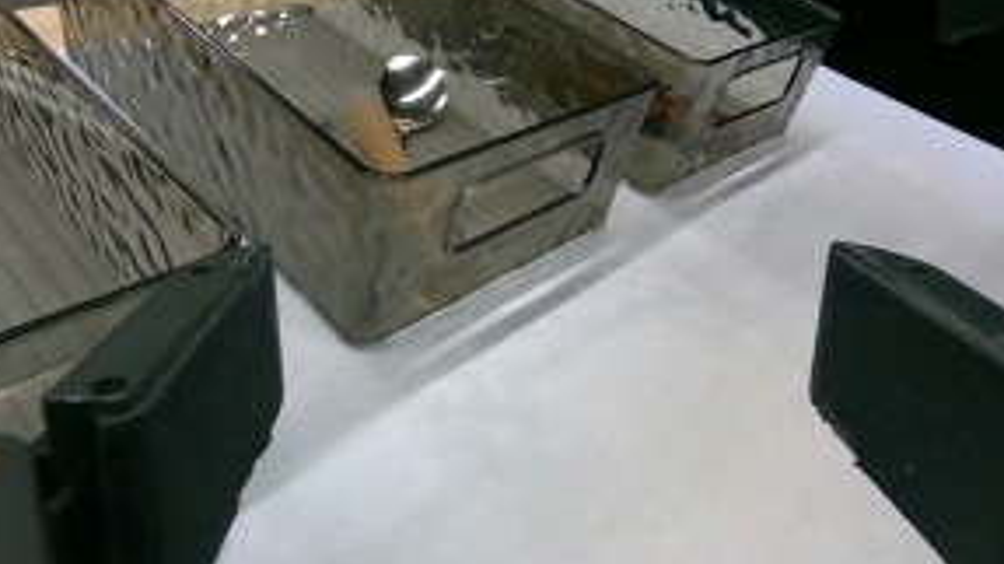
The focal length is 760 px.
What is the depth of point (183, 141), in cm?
31.6
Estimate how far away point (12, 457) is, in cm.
6.4
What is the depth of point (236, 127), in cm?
27.9
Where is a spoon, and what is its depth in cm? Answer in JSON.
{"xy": [414, 85], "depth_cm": 37.5}
